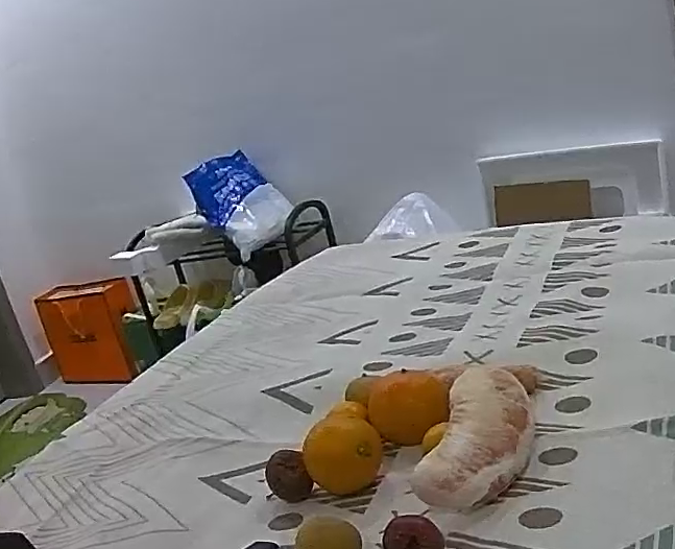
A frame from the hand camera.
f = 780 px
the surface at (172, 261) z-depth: 2.25 m.
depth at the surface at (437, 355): 0.47 m.
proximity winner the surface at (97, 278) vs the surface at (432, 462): The surface at (432, 462).
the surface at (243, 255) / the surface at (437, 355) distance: 1.61 m.
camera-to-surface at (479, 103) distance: 1.87 m.
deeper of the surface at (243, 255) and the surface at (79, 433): The surface at (243, 255).
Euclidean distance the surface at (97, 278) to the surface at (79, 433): 2.25 m.
